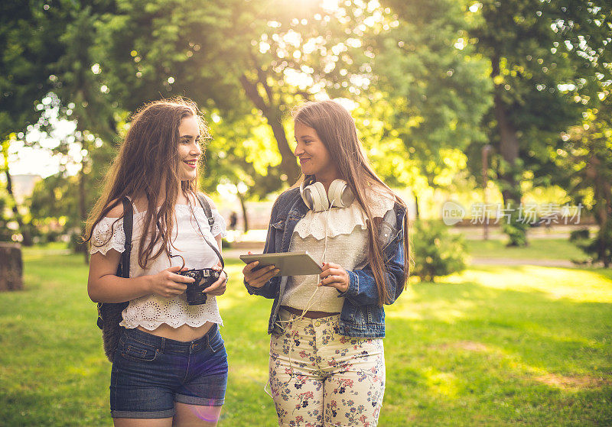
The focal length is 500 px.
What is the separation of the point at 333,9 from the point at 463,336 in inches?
330

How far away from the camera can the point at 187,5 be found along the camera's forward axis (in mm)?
10938

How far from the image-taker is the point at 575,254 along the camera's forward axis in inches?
422

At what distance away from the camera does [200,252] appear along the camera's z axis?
236 cm

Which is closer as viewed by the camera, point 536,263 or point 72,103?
point 72,103

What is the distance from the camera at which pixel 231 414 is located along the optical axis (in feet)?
16.1

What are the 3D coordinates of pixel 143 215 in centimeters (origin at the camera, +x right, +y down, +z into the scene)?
(-74, 1, 229)

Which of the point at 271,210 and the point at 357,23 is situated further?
the point at 357,23

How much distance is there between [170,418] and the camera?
7.27 feet

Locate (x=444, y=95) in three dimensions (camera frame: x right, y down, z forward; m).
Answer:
(3.53, -3.03, 12.82)

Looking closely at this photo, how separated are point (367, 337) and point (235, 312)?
777cm

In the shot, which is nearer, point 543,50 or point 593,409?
point 593,409

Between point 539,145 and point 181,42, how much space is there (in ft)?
57.4

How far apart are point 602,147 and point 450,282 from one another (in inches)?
321

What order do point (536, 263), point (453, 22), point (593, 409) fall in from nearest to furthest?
point (593, 409) < point (453, 22) < point (536, 263)

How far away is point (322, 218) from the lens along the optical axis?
8.38 feet

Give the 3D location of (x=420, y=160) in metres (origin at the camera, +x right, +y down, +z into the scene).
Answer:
(3.31, -1.53, 14.54)

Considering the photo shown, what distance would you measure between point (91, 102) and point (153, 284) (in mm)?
10588

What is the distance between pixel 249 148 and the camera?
2066 cm

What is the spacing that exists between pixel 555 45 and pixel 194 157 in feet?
18.0

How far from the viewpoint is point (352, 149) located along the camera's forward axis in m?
2.57

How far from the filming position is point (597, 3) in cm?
468

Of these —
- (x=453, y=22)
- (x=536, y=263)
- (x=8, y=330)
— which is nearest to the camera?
(x=8, y=330)
